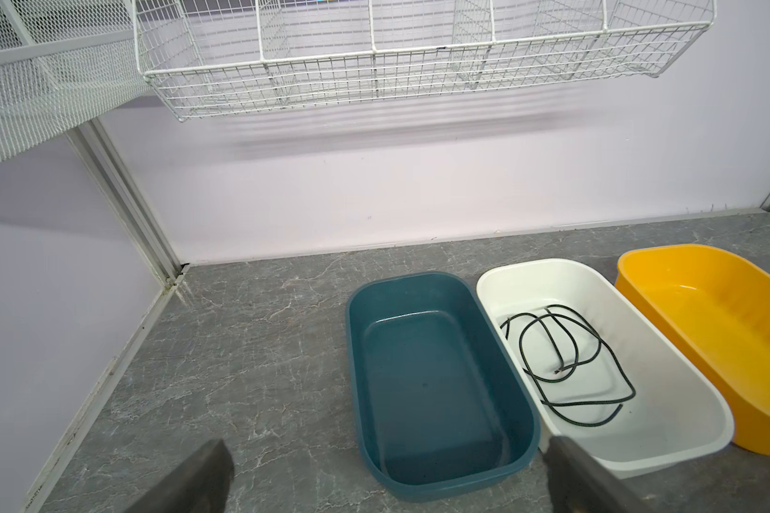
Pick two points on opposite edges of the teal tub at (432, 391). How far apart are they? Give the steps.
Actual span ≈ 24.8 cm
Opposite edges: (415, 274), (461, 493)
Span in the image = √((461 − 415)² + (493 − 274)²) = 224 px
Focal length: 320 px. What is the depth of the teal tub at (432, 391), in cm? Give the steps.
Distance = focal length × actual span ÷ span in the image = 320 × 24.8 ÷ 224 = 35.4 cm
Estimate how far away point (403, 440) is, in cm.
33.8
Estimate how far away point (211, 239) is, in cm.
61.3
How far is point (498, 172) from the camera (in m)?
0.567
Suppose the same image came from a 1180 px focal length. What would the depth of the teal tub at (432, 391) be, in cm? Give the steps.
Distance = focal length × actual span ÷ span in the image = 1180 × 24.8 ÷ 224 = 130.6 cm
